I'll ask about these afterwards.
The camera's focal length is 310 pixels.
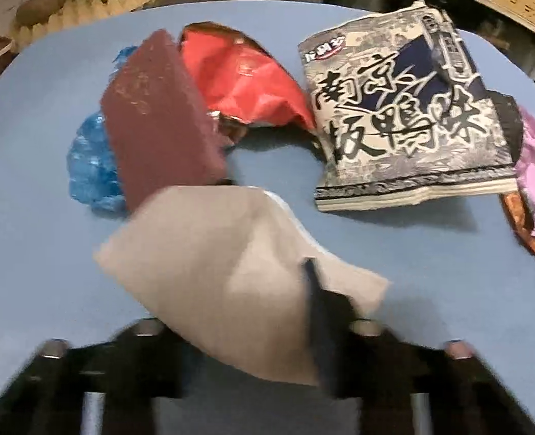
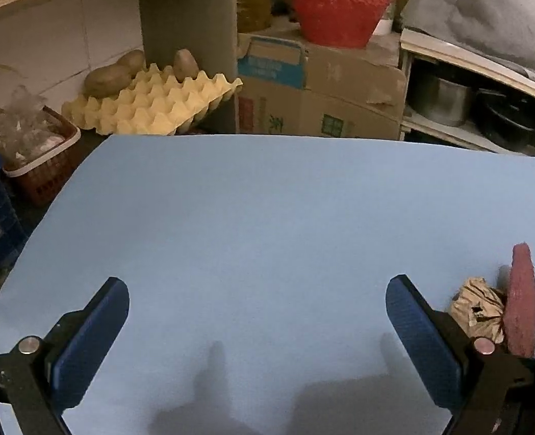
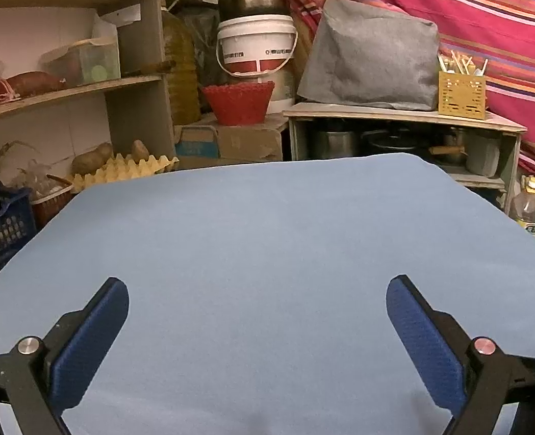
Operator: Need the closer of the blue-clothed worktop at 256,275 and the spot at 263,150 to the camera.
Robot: The blue-clothed worktop at 256,275.
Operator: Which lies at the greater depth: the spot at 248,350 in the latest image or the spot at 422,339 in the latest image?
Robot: The spot at 248,350 in the latest image.
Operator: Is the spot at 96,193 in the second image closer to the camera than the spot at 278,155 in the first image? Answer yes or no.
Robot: No.
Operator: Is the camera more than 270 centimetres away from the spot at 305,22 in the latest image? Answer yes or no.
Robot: No.
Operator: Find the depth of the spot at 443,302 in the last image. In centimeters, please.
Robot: About 25.0 centimetres.
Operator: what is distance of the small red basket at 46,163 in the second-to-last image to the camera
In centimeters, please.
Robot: About 33.5 centimetres.
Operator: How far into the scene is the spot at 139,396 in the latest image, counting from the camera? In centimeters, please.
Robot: About 18.7 centimetres.
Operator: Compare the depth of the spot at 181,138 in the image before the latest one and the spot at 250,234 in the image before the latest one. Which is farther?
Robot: The spot at 181,138 in the image before the latest one.
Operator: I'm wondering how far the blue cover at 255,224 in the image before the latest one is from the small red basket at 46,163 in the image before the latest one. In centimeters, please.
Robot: About 29.9 centimetres.
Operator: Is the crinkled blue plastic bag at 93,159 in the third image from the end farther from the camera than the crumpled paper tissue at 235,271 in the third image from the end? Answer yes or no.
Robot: Yes.
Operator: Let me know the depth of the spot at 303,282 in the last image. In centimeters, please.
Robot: About 30.2 centimetres.
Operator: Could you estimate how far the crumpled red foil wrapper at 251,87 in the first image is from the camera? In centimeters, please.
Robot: About 15.0 centimetres.
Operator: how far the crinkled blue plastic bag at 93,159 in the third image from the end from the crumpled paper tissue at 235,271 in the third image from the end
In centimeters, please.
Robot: About 8.8 centimetres.
